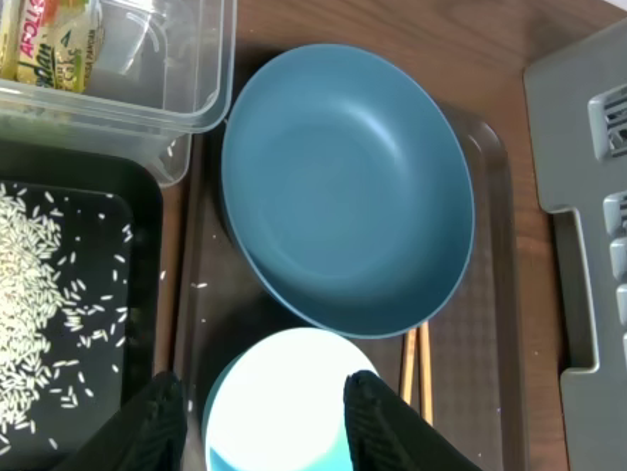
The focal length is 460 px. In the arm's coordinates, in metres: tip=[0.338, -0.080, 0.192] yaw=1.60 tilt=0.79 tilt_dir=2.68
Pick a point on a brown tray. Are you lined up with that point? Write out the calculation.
Brown tray: at (231, 315)
Going straight down, the gripper lands at: (113, 356)
Error right in the picture ≈ 0.074 m
Error up in the picture ≈ 0.026 m
Picture right, in the arm's axes = (cos(yaw), sin(yaw)) = (cos(1.60), sin(1.60)) = (-0.029, 1.000)
Picture up, in the arm's axes = (-sin(yaw), cos(yaw)) = (-1.000, -0.029)
Move = error right × picture right + error up × picture up = 0.074 × (-0.029, 1.000) + 0.026 × (-1.000, -0.029) = (-0.028, 0.073) m
New position = tip + move = (0.338, -0.080) + (-0.028, 0.073) = (0.310, -0.007) m
Length of the move = √((-0.028)² + 0.073²) = 0.078 m
Lined up (within 0.02 m)? 0.078 ≥ 0.02, so no
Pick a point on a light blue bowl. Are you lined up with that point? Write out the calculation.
Light blue bowl: at (345, 173)
Going straight down, the gripper lands at: (113, 356)
Error right in the picture ≈ 0.163 m
Error up in the picture ≈ 0.137 m
Picture right, in the arm's axes = (cos(yaw), sin(yaw)) = (cos(1.60), sin(1.60)) = (-0.029, 1.000)
Picture up, in the arm's axes = (-sin(yaw), cos(yaw)) = (-1.000, -0.029)
Move = error right × picture right + error up × picture up = 0.163 × (-0.029, 1.000) + 0.137 × (-1.000, -0.029) = (-0.142, 0.159) m
New position = tip + move = (0.338, -0.080) + (-0.142, 0.159) = (0.196, 0.079) m
Length of the move = √((-0.142)² + 0.159²) = 0.213 m
Lined up (within 0.02 m)? 0.213 ≥ 0.02, so no
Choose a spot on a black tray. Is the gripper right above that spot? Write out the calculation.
Black tray: at (80, 176)
Going straight down, the gripper lands at: (113, 356)
Error right in the picture ≈ -0.029 m
Error up in the picture ≈ 0.102 m
Picture right, in the arm's axes = (cos(yaw), sin(yaw)) = (cos(1.60), sin(1.60)) = (-0.029, 1.000)
Picture up, in the arm's axes = (-sin(yaw), cos(yaw)) = (-1.000, -0.029)
Move = error right × picture right + error up × picture up = -0.029 × (-0.029, 1.000) + 0.102 × (-1.000, -0.029) = (-0.101, -0.032) m
New position = tip + move = (0.338, -0.080) + (-0.101, -0.032) = (0.237, -0.112) m
Length of the move = √((-0.101)² + (-0.032)²) = 0.106 m
Lined up (within 0.02 m)? 0.106 ≥ 0.02, so no
